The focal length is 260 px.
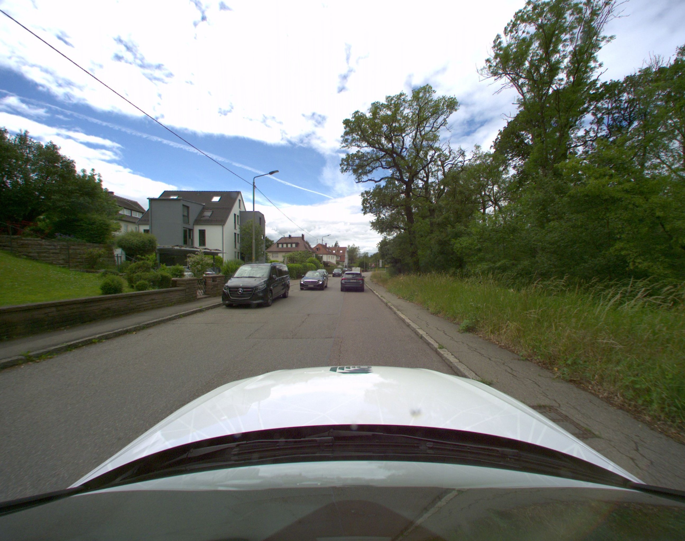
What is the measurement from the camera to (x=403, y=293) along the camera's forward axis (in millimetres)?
13791

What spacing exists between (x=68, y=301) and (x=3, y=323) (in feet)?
3.96

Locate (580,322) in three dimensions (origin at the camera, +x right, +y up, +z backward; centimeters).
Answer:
(348, -79, -382)

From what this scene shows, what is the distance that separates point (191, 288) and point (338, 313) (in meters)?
6.97

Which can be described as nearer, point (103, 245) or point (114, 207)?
point (103, 245)

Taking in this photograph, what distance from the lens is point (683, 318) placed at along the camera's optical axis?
9.32 ft

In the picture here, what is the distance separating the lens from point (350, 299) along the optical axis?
44.4 ft

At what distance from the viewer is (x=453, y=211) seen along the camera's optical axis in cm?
1802

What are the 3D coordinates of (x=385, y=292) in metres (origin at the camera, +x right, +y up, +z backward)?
(2.56, -1.53, -16.99)

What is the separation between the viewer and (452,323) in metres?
6.89

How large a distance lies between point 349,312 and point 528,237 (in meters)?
9.15

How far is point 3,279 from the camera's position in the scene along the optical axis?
7345mm

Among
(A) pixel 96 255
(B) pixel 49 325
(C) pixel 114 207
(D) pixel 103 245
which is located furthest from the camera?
(C) pixel 114 207

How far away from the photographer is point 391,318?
839 centimetres

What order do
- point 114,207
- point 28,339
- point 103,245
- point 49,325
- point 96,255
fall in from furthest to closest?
point 114,207, point 103,245, point 96,255, point 49,325, point 28,339

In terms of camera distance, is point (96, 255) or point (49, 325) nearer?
point (49, 325)

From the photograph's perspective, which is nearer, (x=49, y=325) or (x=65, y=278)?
(x=49, y=325)

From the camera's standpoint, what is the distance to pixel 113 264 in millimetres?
13514

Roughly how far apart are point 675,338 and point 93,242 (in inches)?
767

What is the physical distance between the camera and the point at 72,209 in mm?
12165

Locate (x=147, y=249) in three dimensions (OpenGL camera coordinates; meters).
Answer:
(-10.46, 1.01, -13.43)

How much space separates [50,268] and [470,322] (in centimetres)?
1422

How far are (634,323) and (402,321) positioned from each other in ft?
16.4
